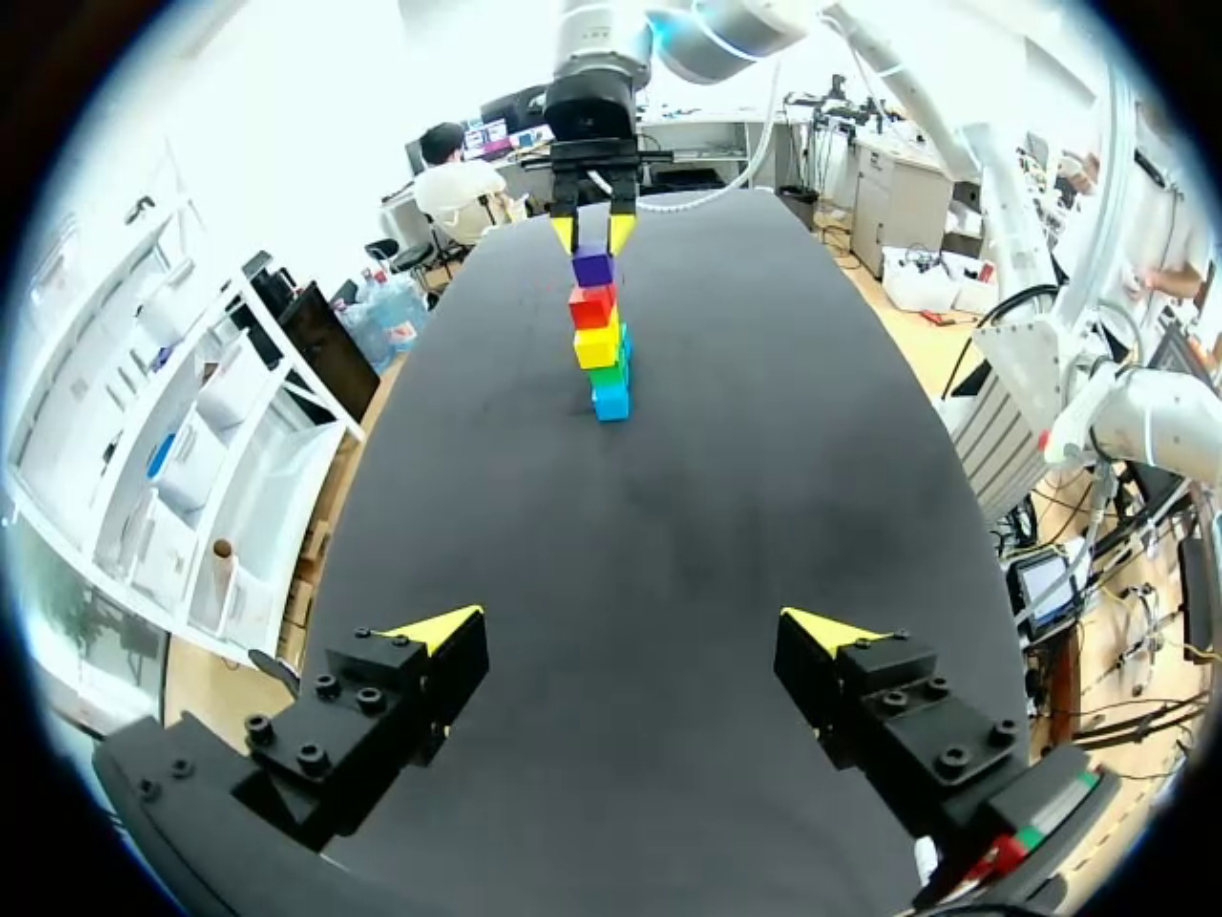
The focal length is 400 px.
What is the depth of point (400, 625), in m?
0.308
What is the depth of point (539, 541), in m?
0.338
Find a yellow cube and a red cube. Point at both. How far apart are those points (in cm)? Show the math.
Yellow cube: at (596, 344), depth: about 34.0 cm
Red cube: at (592, 304), depth: about 32.5 cm
Gap across the image: about 3.3 cm
Depth gap = 34.0 - 32.5 = 1.5 cm
Distance = sqrt(gap across the image^2 + depth gap^2) = sqrt(3.3^2 + 1.5^2) = 3.6 cm
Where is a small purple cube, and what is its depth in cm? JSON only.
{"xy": [592, 262], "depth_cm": 31.5}
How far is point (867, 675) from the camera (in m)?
0.066
